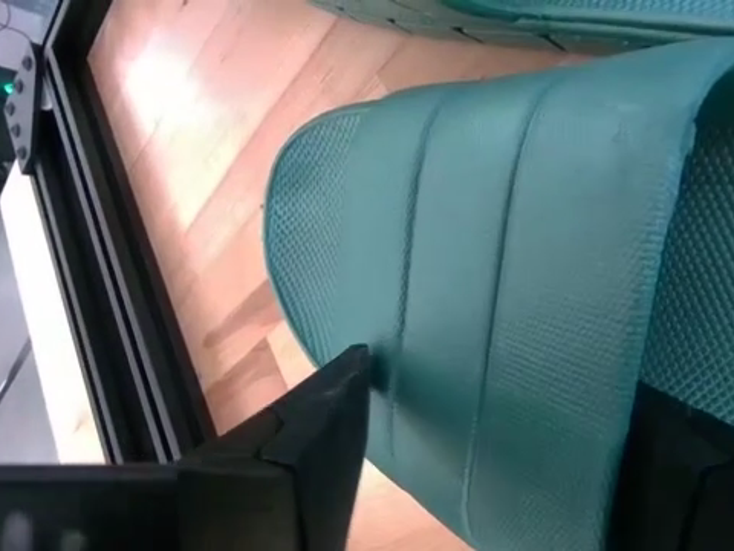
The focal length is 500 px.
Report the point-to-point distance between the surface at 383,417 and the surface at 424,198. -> 0.047 m
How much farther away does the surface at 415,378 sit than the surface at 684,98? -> 0.035 m
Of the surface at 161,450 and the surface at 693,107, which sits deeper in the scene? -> the surface at 161,450
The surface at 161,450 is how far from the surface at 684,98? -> 0.247 m
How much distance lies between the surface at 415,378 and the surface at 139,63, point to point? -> 0.270 m
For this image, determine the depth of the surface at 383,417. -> 0.105 m
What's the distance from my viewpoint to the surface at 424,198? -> 0.091 m
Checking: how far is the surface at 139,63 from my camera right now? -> 0.285 m
